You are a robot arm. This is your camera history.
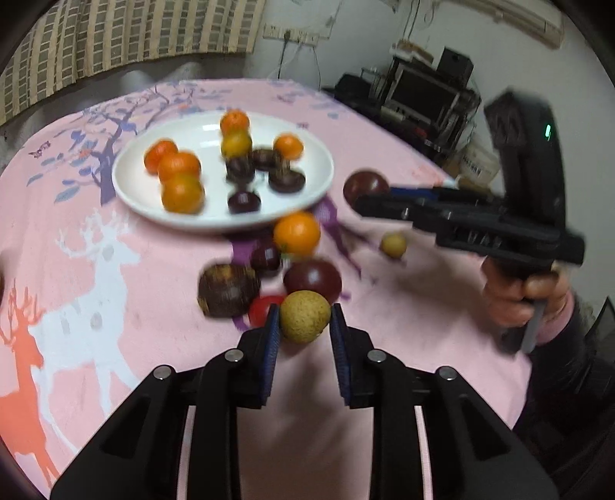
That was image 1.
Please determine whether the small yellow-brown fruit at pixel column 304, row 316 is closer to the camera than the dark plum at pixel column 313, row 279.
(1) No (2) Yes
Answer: (2)
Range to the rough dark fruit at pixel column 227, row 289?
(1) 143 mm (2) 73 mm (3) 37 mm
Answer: (1)
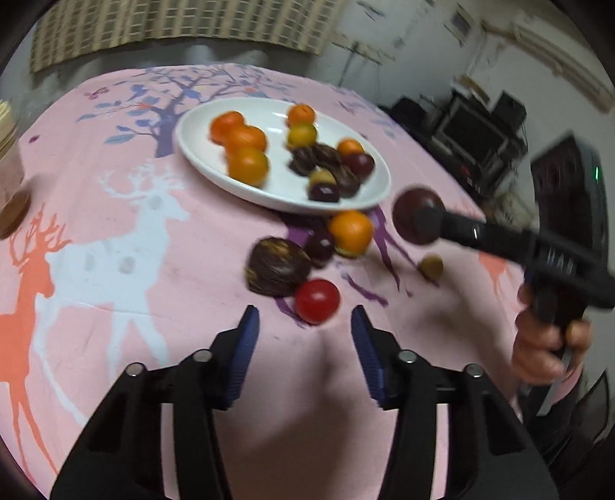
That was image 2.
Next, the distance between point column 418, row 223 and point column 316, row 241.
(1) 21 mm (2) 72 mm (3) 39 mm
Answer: (2)
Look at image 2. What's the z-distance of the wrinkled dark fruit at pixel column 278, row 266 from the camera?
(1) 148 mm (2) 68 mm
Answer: (1)
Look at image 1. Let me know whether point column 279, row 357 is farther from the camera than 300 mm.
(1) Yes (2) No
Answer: (2)
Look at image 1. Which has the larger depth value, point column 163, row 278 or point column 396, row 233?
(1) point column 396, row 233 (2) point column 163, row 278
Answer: (1)
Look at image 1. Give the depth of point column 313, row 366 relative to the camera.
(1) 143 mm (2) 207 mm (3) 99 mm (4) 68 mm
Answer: (1)
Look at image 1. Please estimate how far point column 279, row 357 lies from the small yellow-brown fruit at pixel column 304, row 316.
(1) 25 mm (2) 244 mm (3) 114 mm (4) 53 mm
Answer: (4)
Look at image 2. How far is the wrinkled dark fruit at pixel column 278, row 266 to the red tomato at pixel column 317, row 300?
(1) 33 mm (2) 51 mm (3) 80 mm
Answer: (1)
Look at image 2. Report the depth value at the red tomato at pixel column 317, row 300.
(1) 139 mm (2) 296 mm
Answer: (1)
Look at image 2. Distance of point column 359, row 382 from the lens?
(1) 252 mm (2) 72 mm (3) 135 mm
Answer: (3)
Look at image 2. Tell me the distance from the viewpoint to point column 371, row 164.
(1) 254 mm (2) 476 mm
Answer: (1)
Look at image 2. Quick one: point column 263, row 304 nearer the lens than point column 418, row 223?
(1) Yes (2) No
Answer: (2)
